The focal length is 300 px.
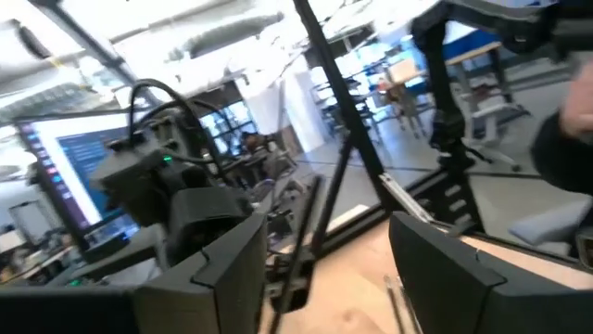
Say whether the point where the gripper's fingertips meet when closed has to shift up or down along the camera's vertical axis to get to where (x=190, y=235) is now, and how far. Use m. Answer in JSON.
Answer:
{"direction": "down", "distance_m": 0.027}

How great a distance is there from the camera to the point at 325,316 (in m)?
0.491

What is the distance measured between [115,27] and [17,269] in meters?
3.165

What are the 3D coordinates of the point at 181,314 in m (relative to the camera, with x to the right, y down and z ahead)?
(-0.018, 0.022, 0.046)

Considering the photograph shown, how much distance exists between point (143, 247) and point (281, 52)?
471.4cm

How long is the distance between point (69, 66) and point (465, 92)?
15.700ft

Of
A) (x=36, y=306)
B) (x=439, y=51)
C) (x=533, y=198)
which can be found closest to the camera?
(x=36, y=306)

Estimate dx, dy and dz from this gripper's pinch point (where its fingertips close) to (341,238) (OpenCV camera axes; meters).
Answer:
(0.090, 0.142, 0.596)

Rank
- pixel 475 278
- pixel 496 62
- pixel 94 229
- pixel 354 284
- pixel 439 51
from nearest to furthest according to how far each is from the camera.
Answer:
pixel 475 278 → pixel 354 284 → pixel 439 51 → pixel 94 229 → pixel 496 62

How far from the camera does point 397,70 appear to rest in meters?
4.574

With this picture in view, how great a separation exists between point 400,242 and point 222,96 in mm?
5335

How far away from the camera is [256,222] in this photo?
0.096m

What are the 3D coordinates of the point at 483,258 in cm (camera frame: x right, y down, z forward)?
(4.3, 2.1, 7.0)

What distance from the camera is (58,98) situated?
3731 mm

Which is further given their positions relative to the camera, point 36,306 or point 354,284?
point 354,284

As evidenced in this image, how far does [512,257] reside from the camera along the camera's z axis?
0.432 m

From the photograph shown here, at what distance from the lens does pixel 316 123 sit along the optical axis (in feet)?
17.908

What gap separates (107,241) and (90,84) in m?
3.602

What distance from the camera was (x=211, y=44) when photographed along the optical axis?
13.301 feet

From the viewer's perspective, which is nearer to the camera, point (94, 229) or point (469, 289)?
point (469, 289)

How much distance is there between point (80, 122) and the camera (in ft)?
3.589

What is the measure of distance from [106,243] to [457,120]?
4.101 ft

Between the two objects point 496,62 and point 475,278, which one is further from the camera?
point 496,62

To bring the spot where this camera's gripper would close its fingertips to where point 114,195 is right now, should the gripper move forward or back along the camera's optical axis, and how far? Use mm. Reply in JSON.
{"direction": "forward", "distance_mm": 132}

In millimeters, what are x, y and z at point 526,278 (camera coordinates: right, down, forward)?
(46, 22, 61)

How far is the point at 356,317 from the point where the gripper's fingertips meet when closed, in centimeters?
41.2

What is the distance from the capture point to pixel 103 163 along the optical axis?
253mm
